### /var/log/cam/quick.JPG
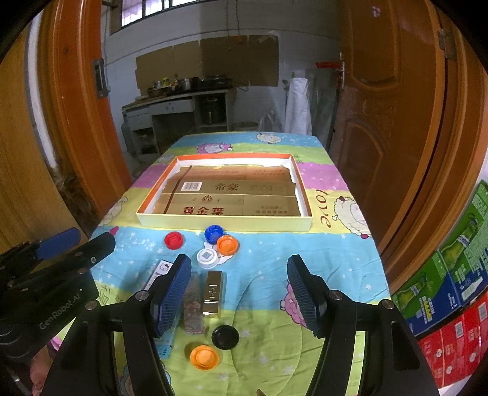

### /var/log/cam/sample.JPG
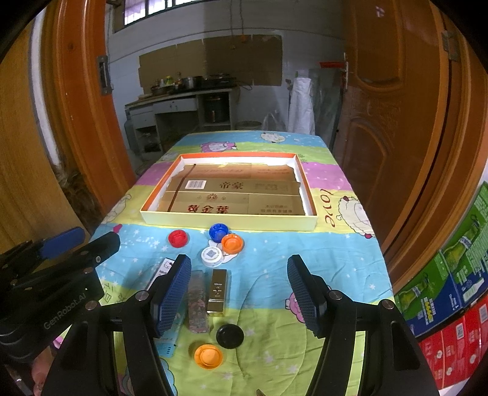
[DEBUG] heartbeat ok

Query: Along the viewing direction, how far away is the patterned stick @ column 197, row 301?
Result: That's 19.5 centimeters.
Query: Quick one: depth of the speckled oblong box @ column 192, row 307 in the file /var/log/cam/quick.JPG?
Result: Its depth is about 19.0 centimeters.
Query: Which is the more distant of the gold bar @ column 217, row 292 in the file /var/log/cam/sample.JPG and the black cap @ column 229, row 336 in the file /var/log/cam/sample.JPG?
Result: That would be the gold bar.
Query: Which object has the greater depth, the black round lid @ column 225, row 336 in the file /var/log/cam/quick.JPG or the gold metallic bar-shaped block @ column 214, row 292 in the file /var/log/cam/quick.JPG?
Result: Looks like the gold metallic bar-shaped block.
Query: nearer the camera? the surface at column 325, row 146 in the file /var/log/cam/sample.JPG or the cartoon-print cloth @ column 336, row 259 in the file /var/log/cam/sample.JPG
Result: The nearer one is the cartoon-print cloth @ column 336, row 259 in the file /var/log/cam/sample.JPG.
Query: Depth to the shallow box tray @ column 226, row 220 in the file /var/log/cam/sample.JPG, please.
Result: Depth: 29.1 centimeters.
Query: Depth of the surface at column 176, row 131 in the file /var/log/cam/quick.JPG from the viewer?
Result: 192.4 centimeters from the camera.
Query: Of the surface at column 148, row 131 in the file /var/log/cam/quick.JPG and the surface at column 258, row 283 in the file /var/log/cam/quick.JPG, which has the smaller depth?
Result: The closer one is the surface at column 258, row 283 in the file /var/log/cam/quick.JPG.
